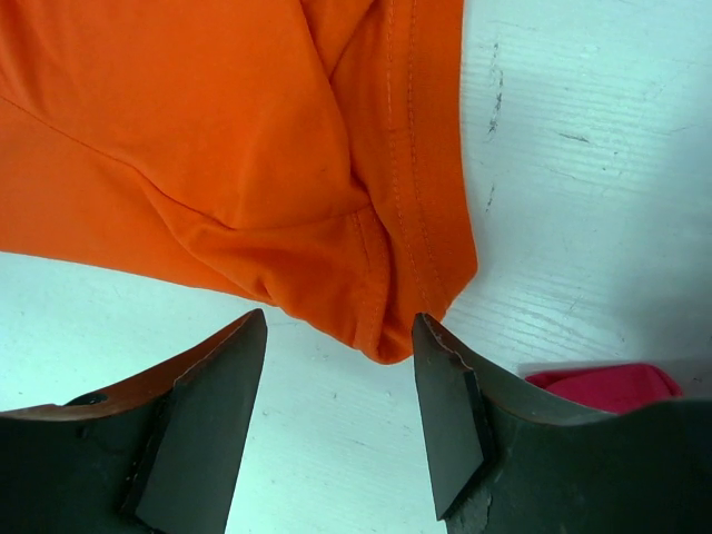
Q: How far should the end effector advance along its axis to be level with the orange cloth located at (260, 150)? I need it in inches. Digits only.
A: 2.9
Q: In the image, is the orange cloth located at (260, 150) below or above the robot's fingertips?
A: above
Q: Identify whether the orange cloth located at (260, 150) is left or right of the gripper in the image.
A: left
